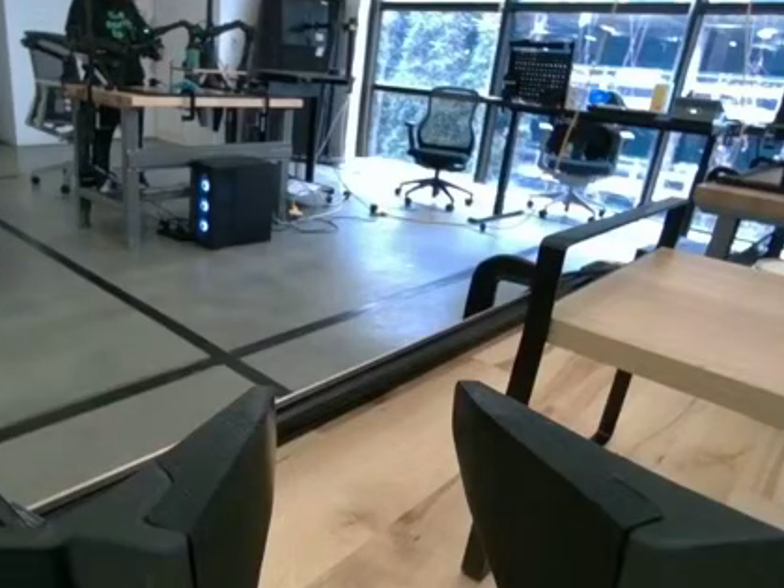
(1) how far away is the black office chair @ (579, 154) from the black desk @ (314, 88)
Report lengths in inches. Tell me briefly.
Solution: About 66.5 inches, straight-line.
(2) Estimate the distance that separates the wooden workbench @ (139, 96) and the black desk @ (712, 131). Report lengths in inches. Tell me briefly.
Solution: approx 120.1 inches
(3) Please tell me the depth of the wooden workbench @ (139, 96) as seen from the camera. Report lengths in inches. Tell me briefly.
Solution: Roughly 119.2 inches.
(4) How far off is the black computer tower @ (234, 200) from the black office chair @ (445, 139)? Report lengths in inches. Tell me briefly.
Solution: Around 83.3 inches, point to point.
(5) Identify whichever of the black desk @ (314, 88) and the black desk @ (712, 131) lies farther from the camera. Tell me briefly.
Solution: Looks like the black desk @ (314, 88).
